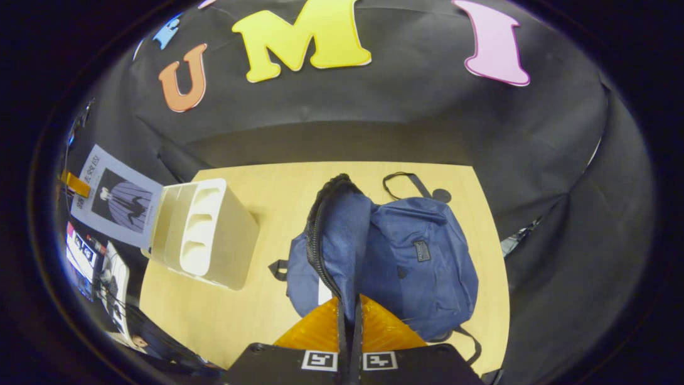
Let me know whether the surface at (320, 161) is farther from the camera than 1000 mm.
=> No.
How do the surface at (452, 175) and the bag at (418, 269) compare, which is closer to the camera?
=> The bag at (418, 269), I think.
Ranking the surface at (335, 276) and the surface at (269, 257) by distance from the camera, which comes out farther?
=> The surface at (269, 257), it's more distant.
Need depth of the surface at (295, 359) from the camera. (in millimeters)
=> It's roughly 53 mm from the lens.
I'm checking: the surface at (487, 264) further than 250 mm from the camera?
=> Yes.
